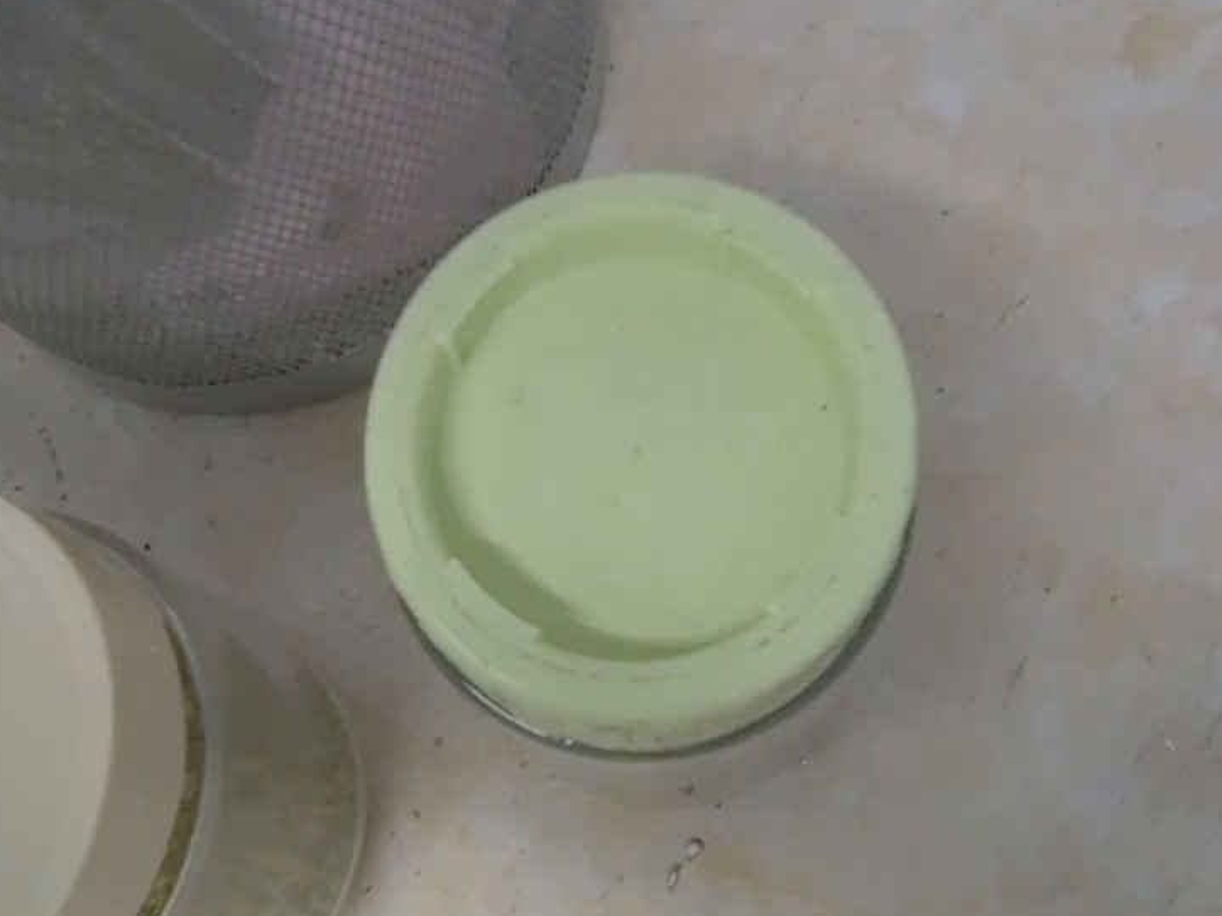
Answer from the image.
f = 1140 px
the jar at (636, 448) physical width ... 76 mm
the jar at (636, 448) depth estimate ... 159 mm
